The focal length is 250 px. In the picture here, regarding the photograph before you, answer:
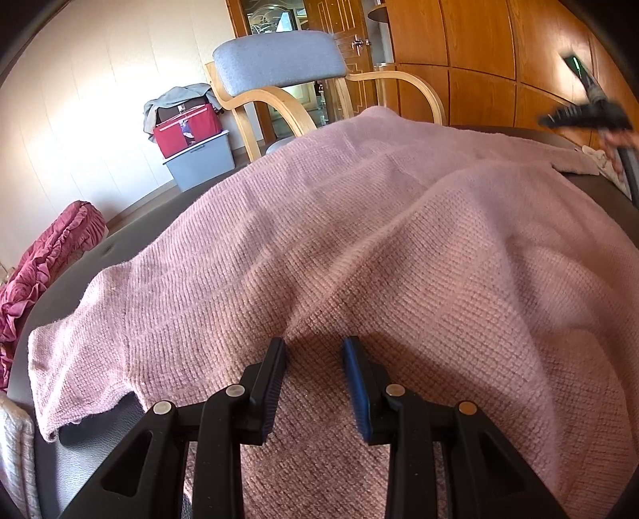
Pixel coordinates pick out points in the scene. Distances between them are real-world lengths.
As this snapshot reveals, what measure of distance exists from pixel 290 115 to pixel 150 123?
1787 millimetres

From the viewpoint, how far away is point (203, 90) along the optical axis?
1279mm

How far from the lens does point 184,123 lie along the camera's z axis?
1393 mm

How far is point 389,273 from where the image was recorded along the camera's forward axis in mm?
140

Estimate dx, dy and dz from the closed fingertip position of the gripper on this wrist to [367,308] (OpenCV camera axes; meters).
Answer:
(0.029, -0.018, 0.001)

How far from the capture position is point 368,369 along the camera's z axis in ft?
0.299

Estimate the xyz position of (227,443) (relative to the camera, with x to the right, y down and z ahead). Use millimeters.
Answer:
(-24, 45, 54)

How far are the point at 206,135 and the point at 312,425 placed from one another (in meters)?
2.048

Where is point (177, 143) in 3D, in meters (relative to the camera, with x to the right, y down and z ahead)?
(-1.049, -1.045, 1.474)

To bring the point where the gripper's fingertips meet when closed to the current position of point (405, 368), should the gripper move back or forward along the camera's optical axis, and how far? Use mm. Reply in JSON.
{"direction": "back", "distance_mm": 22}

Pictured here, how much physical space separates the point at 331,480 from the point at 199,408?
0.066m

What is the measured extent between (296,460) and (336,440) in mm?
21

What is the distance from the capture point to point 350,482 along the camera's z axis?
3.16 inches

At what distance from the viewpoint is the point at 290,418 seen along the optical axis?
0.104 m

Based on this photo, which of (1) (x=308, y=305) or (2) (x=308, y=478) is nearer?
(2) (x=308, y=478)

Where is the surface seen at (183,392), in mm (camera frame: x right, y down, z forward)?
(-77, 67, 119)

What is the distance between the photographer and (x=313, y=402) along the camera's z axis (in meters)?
0.107

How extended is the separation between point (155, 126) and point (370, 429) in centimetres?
214.2

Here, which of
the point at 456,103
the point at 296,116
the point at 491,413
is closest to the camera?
the point at 491,413

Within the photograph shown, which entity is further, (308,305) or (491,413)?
(308,305)

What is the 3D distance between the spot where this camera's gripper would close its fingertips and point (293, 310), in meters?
0.023

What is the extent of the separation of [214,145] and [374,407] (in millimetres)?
2090

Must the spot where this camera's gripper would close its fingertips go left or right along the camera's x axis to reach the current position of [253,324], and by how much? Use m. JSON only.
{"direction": "left", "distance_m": 0.035}

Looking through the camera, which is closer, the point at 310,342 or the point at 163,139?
the point at 310,342

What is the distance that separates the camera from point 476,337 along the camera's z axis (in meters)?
0.101

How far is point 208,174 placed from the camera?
1.793m

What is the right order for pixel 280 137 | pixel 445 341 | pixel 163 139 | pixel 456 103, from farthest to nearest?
pixel 280 137, pixel 163 139, pixel 456 103, pixel 445 341
